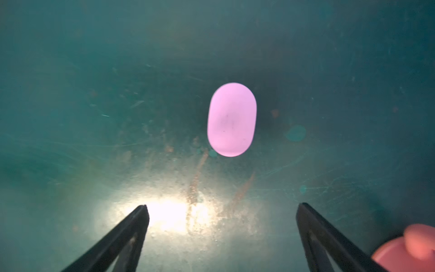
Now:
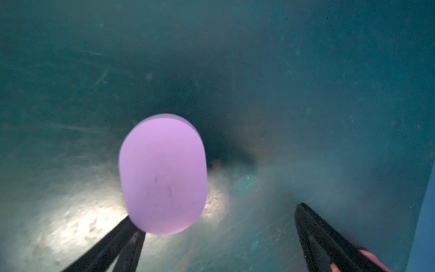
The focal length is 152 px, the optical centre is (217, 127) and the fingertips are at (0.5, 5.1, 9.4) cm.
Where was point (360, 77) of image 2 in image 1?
[408, 53]
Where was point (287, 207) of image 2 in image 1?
[334, 162]
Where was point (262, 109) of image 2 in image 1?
[311, 77]
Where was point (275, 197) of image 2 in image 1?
[322, 150]
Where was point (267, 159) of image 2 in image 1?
[314, 116]
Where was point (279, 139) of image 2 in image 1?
[325, 101]
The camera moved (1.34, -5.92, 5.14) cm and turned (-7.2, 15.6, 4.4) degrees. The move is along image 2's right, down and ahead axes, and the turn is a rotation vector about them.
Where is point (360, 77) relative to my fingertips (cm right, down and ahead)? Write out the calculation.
In image 1: (408, 53)
Lens distortion: small, but non-square pixels can throw off triangulation
Depth by eye ≈ 12.5 cm
Right of the camera ≈ 11.7 cm
Down from the camera ≈ -3.8 cm
From the fingertips = (right, down, depth) − fingertips = (11.7, -3.8, 12.5) − (0.5, 5.1, 9.4) = (11.2, -8.9, 3.1) cm
Between the fingers? no
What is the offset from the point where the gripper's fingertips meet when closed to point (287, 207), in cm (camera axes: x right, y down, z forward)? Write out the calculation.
In image 1: (334, 162)
Lens distortion: small
Without the rotation = (334, 162) rotated by (7.2, -15.6, -4.4) degrees = (278, 133)
Shift in y = 133 − 207 = -74 px
Pixels from centre = 133 − 127 = 6 px
Depth = (focal length × move down − pixels from centre × move ahead) / shift = (152 × (-5.92) − 6 × 5.14) / (-74) = (-899.84 − 30.84) / (-74) = -930.68 / (-74) = 12.6 cm
Right of the camera ≈ 5.7 cm
Down from the camera ≈ 6.2 cm
From the fingertips = (right, down, depth) − fingertips = (5.7, 6.2, 12.6) − (0.5, 5.1, 9.4) = (5.2, 1.1, 3.2) cm
Between the fingers? no
